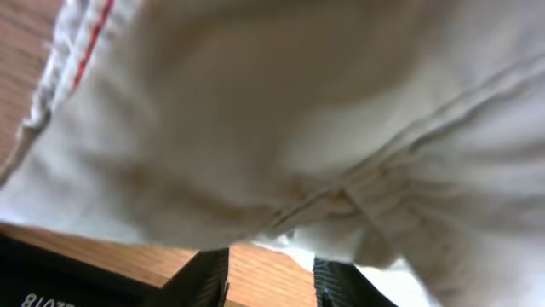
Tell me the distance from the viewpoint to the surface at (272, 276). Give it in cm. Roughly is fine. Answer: 13 cm
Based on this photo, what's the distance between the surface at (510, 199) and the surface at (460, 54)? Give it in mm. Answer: 52 mm
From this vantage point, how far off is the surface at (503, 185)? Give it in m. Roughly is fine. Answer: 0.08 m
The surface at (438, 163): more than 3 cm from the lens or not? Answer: yes
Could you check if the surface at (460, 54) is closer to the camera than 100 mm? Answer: yes
